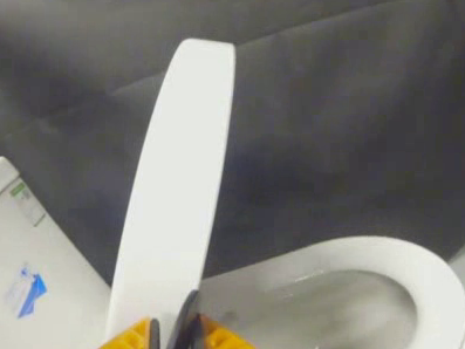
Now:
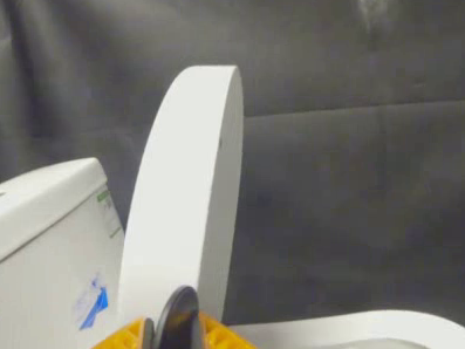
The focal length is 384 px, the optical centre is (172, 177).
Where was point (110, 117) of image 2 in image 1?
[26, 113]
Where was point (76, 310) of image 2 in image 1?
[9, 300]
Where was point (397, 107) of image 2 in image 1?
[296, 34]
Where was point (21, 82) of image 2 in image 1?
out of view
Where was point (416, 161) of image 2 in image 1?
[334, 83]
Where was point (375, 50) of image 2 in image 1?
out of view
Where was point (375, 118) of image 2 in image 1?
[276, 51]
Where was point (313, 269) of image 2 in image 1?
[266, 213]
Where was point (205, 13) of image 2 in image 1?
out of view
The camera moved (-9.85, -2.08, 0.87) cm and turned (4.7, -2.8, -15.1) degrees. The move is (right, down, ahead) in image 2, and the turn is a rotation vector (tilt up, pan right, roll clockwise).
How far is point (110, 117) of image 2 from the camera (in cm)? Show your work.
In image 1: (26, 113)
Lens distortion: too large to triangulate
Depth by eye ~ 74.9 cm
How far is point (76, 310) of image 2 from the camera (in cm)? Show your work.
In image 1: (9, 300)
Lens distortion: too large to triangulate
Depth by eye ~ 36.6 cm
